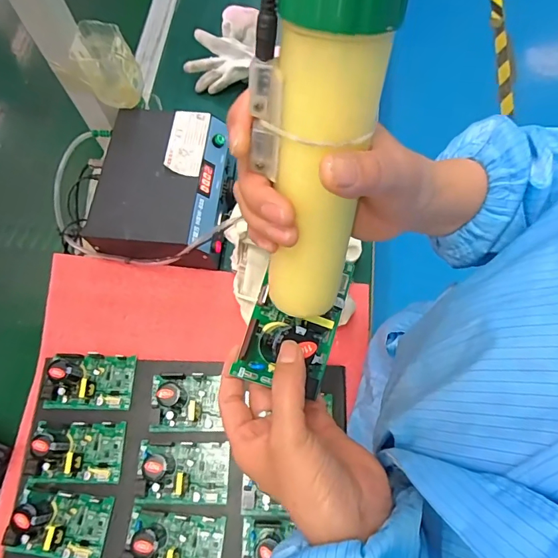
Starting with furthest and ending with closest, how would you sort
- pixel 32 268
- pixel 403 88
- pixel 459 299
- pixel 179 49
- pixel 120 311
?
1. pixel 403 88
2. pixel 179 49
3. pixel 32 268
4. pixel 120 311
5. pixel 459 299

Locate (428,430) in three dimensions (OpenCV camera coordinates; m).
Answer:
(0.084, 0.085, 0.246)

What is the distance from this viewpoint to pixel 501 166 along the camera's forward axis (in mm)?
281

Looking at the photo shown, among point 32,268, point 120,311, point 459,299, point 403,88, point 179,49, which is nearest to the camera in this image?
point 459,299

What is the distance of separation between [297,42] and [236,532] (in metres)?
0.51

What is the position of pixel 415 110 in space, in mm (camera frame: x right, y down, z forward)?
(498, -614, 1594)

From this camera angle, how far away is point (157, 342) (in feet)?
1.93

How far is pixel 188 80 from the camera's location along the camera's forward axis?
752 mm

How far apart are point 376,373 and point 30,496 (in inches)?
16.66

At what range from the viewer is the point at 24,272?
656 mm

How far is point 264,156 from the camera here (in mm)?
218

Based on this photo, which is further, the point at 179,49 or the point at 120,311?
the point at 179,49

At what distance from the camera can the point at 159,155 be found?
0.59 metres

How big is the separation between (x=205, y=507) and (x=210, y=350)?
187mm

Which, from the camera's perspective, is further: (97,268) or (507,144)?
(97,268)

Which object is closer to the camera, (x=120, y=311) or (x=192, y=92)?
(x=120, y=311)

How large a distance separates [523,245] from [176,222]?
1.347ft

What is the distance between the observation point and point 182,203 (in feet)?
1.87

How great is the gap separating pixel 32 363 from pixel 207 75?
1.734 feet

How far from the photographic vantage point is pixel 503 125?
0.29m

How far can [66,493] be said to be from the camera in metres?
0.51

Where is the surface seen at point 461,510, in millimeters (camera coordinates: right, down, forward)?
(80, 102, 192)

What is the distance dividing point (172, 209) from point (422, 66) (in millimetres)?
1396
